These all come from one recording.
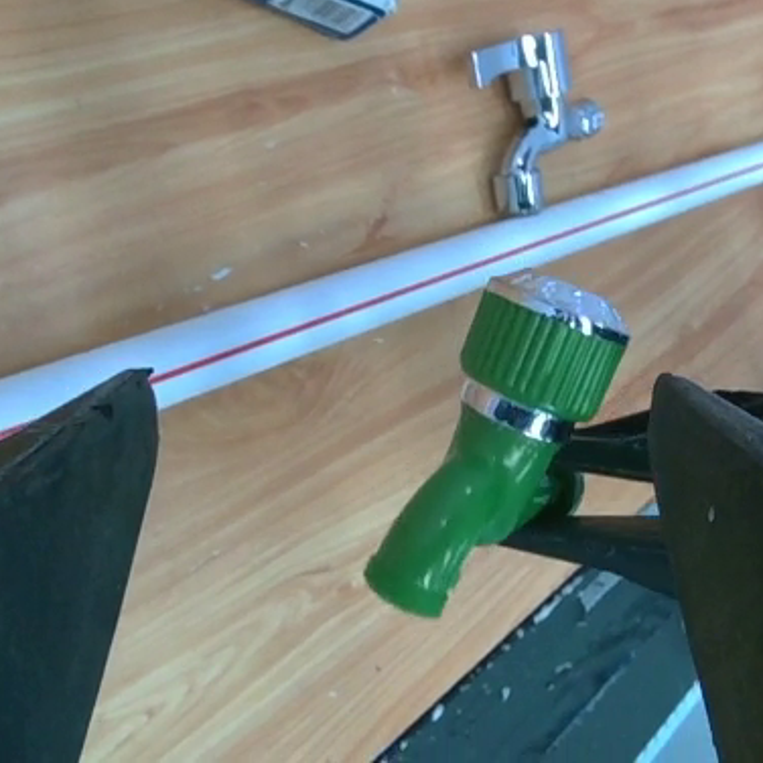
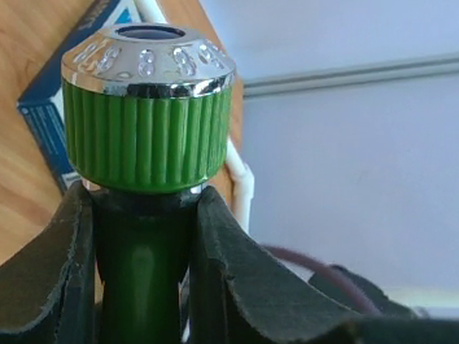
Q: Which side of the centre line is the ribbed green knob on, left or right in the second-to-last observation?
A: right
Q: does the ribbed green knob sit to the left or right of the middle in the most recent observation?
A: left
